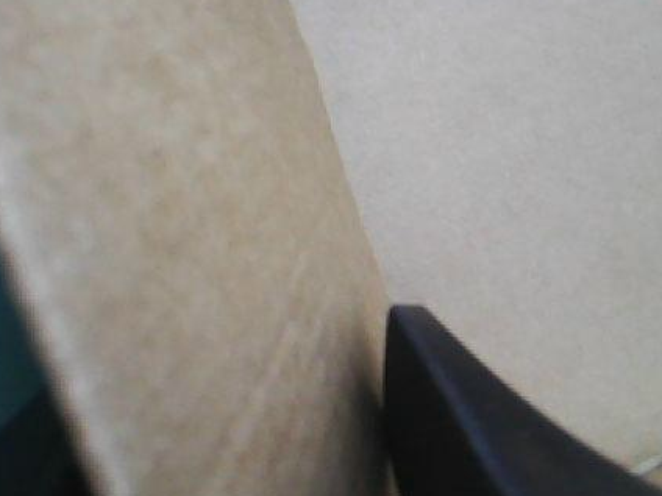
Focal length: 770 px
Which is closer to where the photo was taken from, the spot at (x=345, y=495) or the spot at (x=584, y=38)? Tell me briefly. Looks like the spot at (x=345, y=495).
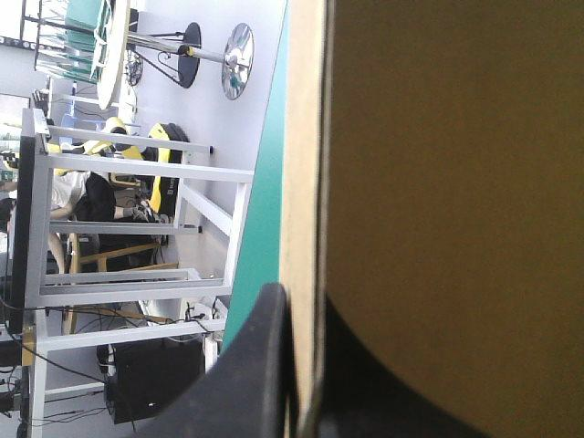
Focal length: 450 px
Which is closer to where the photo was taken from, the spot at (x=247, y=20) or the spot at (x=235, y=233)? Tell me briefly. Looks like the spot at (x=235, y=233).
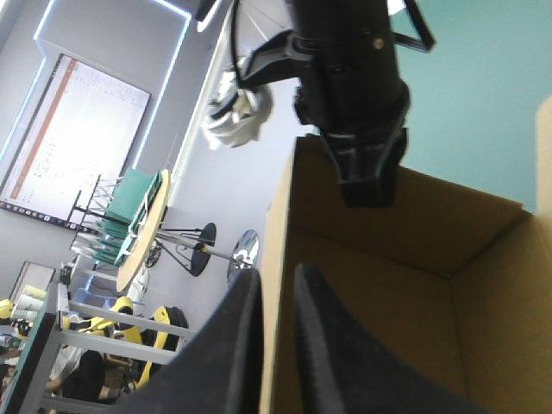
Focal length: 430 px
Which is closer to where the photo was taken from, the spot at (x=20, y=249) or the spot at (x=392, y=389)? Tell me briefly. Looks like the spot at (x=392, y=389).
